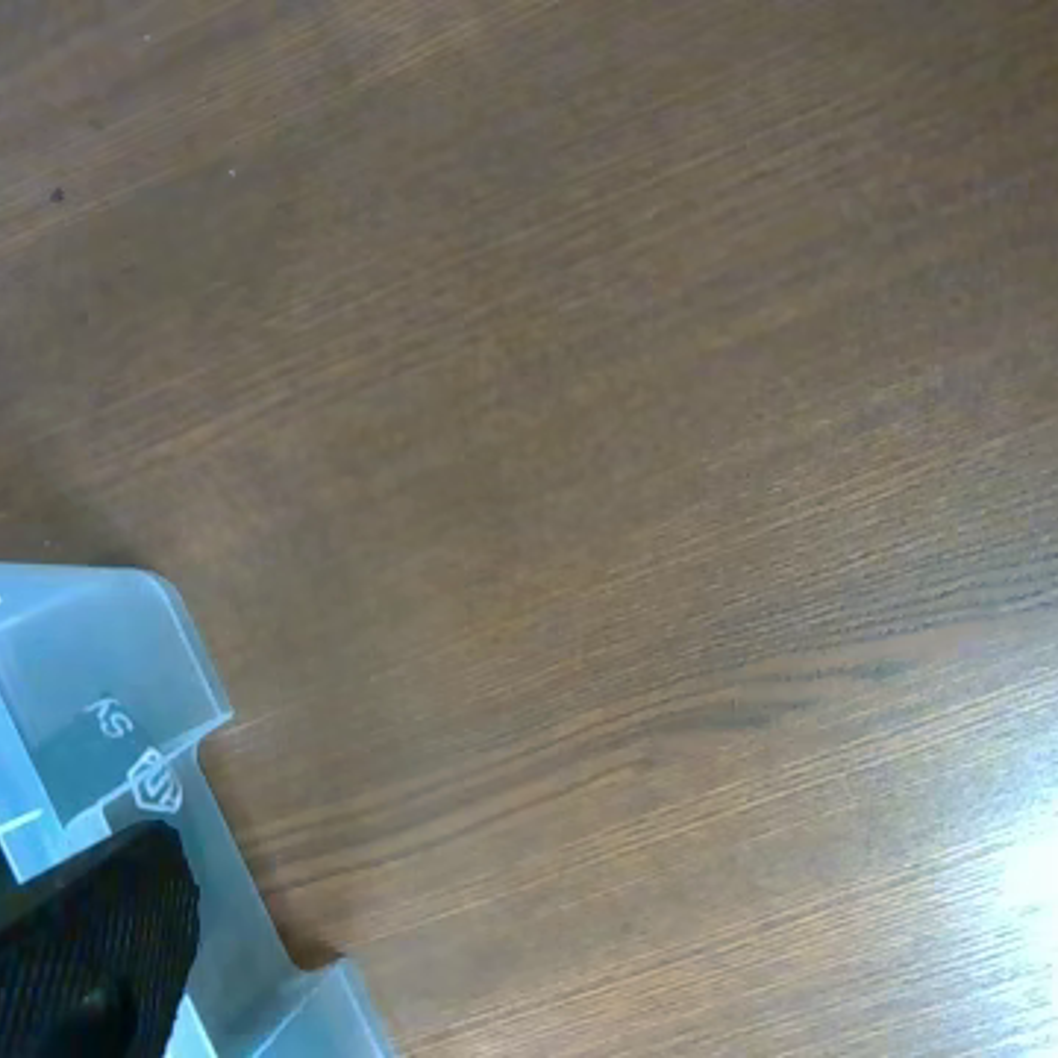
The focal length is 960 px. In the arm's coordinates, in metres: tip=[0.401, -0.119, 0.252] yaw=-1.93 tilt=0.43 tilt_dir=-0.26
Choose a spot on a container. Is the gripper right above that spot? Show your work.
Container: at (48, 656)
Going straight down, the gripper lands at: (680, 617)
Offset right in the picture ≈ -0.179 m
Offset up in the picture ≈ -0.004 m
Picture right, in the arm's axes = (cos(yaw), sin(yaw)) = (cos(-1.93), sin(-1.93)) = (-0.352, -0.936)
Picture up, in the arm's axes = (-sin(yaw), cos(yaw)) = (0.936, -0.352)
Move = offset right * picture right + offset up * picture up = -0.179 * (-0.352, -0.936) + (-0.004) * (0.936, -0.352) = (0.059, 0.169) m
New position = tip + move = (0.401, -0.119) + (0.059, 0.169) = (0.460, 0.050) m
Distance to move = sqrt(0.059^2 + 0.169^2) = 0.179 m
Lined up (within 0.02 m)? 0.179 >= 0.02, so no
